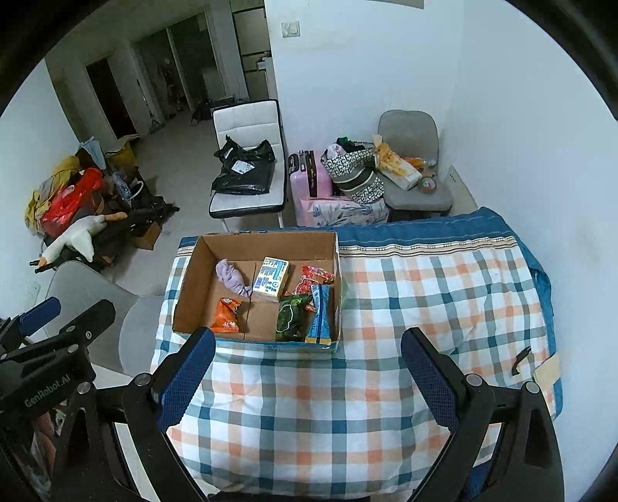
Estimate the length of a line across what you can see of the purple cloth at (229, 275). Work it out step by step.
Physical span ≈ 11.5 cm
Edge pixels: (217, 263), (249, 296)
Span in the image = √((249 - 217)² + (296 - 263)²) = 46 px
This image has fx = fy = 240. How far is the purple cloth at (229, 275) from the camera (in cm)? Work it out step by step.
Depth = focal length × physical span / span in the image = 240 × 11.5 / 46 = 60.0 cm
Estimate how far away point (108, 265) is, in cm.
161.4
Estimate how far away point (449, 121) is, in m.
1.031
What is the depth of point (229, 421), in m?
0.398
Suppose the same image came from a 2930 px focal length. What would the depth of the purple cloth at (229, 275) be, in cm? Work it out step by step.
Depth = focal length × physical span / span in the image = 2930 × 11.5 / 46 = 732.5 cm
